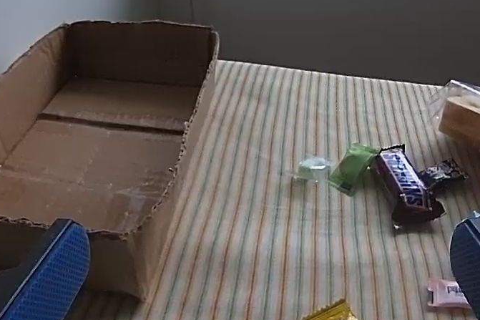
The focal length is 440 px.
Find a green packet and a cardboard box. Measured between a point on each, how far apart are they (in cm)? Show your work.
Green packet: pixel (343, 176), depth ≈ 33.6 cm
Cardboard box: pixel (85, 131), depth ≈ 36.0 cm
Offset across the image ≈ 22.1 cm
Depth offset = 36.0 − 33.6 = 2.4 cm
Distance = √(offset across the image² + depth offset²) = √(22.1² + 2.4²) = 22.2 cm
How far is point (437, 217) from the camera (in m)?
0.306
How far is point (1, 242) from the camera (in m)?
0.207
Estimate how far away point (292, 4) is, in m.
0.840
